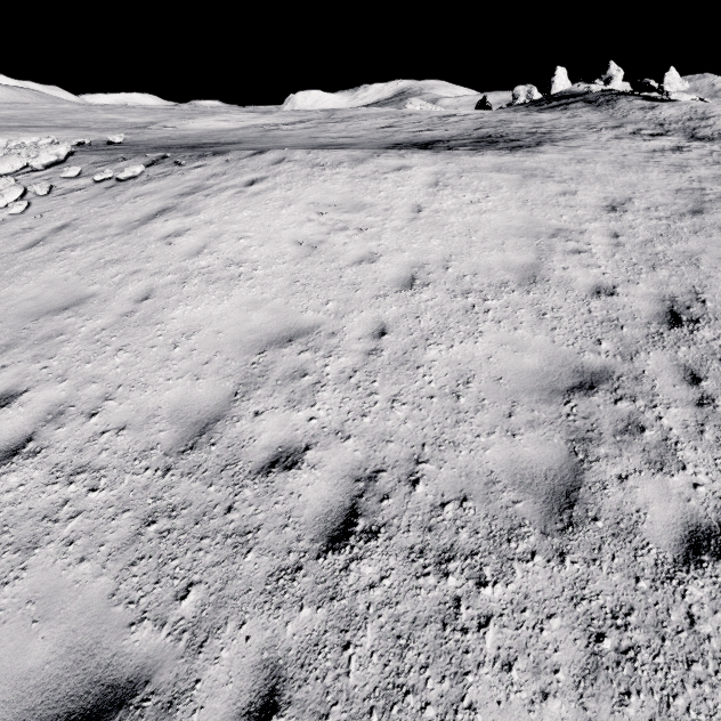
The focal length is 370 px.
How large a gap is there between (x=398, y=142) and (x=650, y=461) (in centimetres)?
1562

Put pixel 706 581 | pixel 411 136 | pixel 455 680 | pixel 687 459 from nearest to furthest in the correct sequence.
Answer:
pixel 455 680, pixel 706 581, pixel 687 459, pixel 411 136

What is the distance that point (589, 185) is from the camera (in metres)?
9.59

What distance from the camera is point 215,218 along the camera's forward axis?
792cm

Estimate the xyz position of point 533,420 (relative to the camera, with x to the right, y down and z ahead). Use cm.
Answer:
(206, 71, 435)

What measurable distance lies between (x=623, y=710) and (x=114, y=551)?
14.4 ft

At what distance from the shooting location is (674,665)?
2.72 metres

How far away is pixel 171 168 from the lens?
10215 millimetres

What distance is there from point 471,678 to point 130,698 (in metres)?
2.58

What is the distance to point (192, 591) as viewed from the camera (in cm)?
325

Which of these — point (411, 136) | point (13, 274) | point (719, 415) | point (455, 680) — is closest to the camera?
point (455, 680)

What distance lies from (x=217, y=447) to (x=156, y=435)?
81 centimetres

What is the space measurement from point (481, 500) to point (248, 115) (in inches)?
1189

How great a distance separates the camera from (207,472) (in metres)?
4.09

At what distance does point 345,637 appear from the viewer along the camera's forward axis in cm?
294

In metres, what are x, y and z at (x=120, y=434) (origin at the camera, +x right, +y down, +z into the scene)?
(-2.94, 0.90, 4.47)

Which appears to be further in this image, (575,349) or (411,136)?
(411,136)

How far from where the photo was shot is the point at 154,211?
8.42m

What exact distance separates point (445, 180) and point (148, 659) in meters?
10.2

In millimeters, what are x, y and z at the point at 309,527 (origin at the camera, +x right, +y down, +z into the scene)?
(-498, 1647, 3591)

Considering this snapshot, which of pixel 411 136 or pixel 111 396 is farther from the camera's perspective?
pixel 411 136

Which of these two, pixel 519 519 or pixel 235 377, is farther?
pixel 235 377

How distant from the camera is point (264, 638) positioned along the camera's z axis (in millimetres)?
2969
